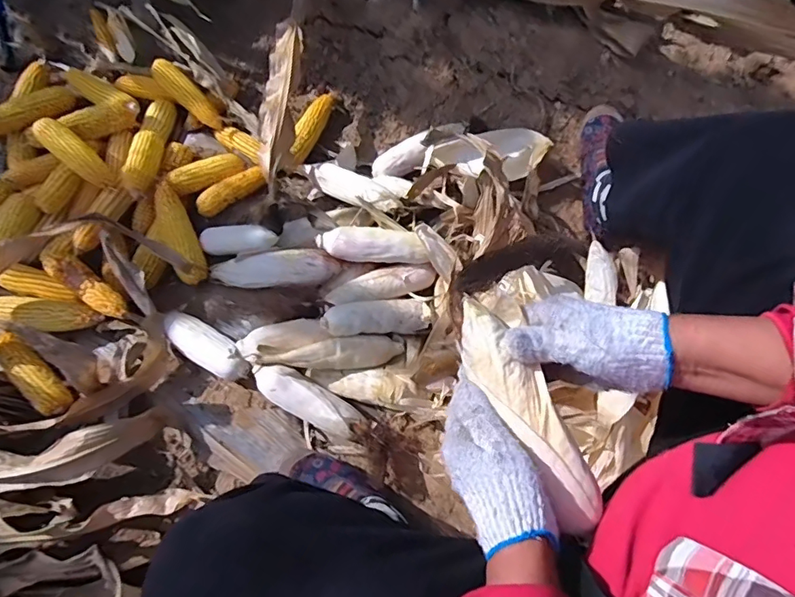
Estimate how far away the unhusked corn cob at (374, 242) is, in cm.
79.2
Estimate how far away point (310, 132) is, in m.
0.945
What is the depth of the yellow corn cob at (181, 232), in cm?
85.2
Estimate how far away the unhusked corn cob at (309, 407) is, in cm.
75.0
